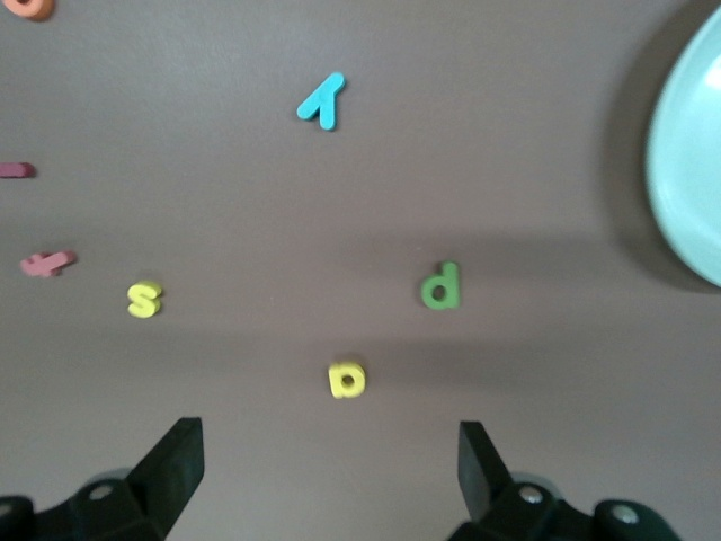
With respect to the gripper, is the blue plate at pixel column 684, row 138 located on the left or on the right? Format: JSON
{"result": "right"}

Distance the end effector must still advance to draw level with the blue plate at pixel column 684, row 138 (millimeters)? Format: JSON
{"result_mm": 110}

